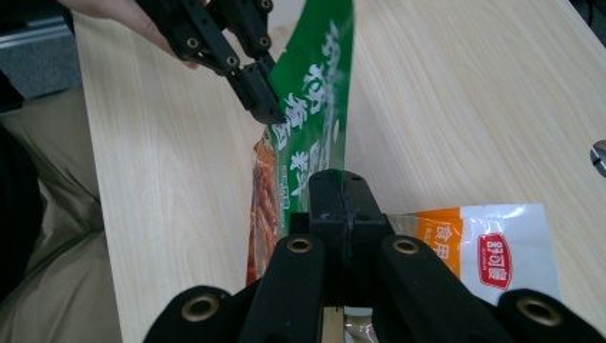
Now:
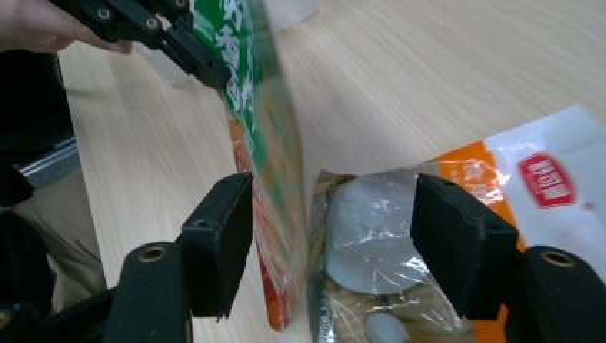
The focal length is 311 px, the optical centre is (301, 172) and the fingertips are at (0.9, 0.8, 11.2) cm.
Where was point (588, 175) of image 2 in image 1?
[523, 270]
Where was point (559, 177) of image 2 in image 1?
[503, 262]
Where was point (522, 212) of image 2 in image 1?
[468, 279]
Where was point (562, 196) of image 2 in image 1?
[500, 280]
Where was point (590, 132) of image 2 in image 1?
[541, 234]
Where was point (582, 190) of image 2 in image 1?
[513, 281]
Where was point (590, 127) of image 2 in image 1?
[543, 230]
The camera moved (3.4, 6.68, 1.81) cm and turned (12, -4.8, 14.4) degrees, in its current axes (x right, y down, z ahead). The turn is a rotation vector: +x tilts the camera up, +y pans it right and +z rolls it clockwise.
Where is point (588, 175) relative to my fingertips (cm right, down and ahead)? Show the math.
Same point in image 1: (523, 270)
Lens distortion: small
Without the rotation = (523, 270) rotated by (-12, 4.8, -14.4) degrees = (614, 284)
Parallax in y = 284 - 175 = 109 px
Pixels from centre = 284 - 172 = 112 px
Depth = (focal length * move down - pixels from centre * move ahead) / parallax = (311 * 6.68 - 112 * 1.81) / 109 = (2077.48 - 202.72) / 109 = 1874.76 / 109 = 17.2 cm
Right of the camera = (x - centre x) * depth / focal length = (588 - 301) * 17.2 / 311 = 15.9 cm
Down from the camera = (y - centre y) * depth / focal length = (175 - 172) * 17.2 / 311 = 0.2 cm
From the fingertips = (right, down, depth) - fingertips = (15.9, 0.2, 17.2) - (0.9, 0.8, 11.2) = (15.0, -0.6, 6.0) cm
Between the fingers? no
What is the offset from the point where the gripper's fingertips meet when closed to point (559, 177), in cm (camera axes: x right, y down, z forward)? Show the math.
Same point in image 1: (503, 262)
Lens distortion: small
Without the rotation = (503, 262) rotated by (-12, 4.8, -14.4) degrees = (586, 280)
Parallax in y = 280 - 177 = 103 px
Pixels from centre = 280 - 172 = 108 px
Depth = (focal length * move down - pixels from centre * move ahead) / parallax = (311 * 6.68 - 108 * 1.81) / 103 = (2077.48 - 195.48) / 103 = 1882 / 103 = 18.3 cm
Right of the camera = (x - centre x) * depth / focal length = (559 - 301) * 18.3 / 311 = 15.2 cm
Down from the camera = (y - centre y) * depth / focal length = (177 - 172) * 18.3 / 311 = 0.3 cm
From the fingertips = (right, down, depth) - fingertips = (15.2, 0.3, 18.3) - (0.9, 0.8, 11.2) = (14.3, -0.5, 7.1) cm
Between the fingers? no
